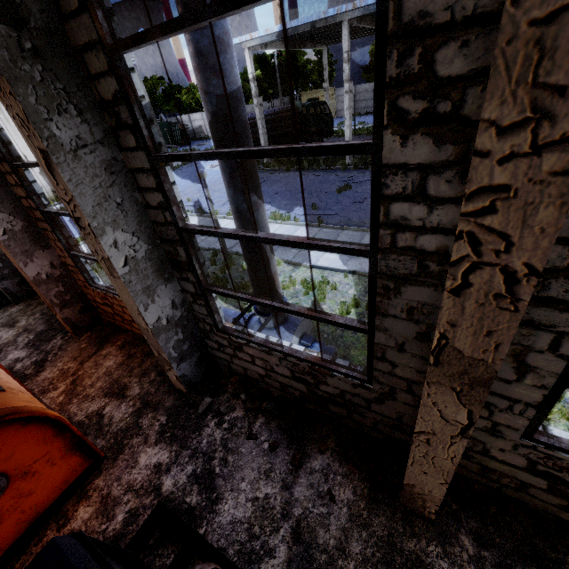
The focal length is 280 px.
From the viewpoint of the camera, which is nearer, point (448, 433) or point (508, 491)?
point (448, 433)

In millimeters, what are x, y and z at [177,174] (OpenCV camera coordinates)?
(-10026, -10276, 26625)

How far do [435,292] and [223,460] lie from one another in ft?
13.7

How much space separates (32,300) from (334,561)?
12.1 m

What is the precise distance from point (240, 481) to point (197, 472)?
29.8 inches

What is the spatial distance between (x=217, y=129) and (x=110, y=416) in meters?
5.77

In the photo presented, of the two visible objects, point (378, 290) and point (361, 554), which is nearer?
point (378, 290)

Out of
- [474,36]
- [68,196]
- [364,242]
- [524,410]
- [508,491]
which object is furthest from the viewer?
[364,242]

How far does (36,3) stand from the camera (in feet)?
9.33

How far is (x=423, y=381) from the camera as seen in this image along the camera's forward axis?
3367mm

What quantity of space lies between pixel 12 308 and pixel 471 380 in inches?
530

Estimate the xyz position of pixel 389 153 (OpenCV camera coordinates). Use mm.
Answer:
(807, -1005, 2180)

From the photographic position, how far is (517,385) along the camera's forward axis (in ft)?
9.07

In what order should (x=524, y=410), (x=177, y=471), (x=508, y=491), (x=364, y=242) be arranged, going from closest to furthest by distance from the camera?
(x=524, y=410)
(x=508, y=491)
(x=177, y=471)
(x=364, y=242)

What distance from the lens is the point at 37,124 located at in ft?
9.89

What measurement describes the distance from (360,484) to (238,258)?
8.78 meters

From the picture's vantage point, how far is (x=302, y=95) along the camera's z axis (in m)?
44.0

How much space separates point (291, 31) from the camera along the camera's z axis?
17.3 meters

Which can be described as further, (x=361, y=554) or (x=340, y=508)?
(x=340, y=508)

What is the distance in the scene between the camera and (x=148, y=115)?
349 cm

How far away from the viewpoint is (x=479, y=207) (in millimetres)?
1394

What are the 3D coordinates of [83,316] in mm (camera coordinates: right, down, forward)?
(-5696, 893, 8047)

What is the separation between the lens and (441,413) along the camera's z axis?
2.36 meters
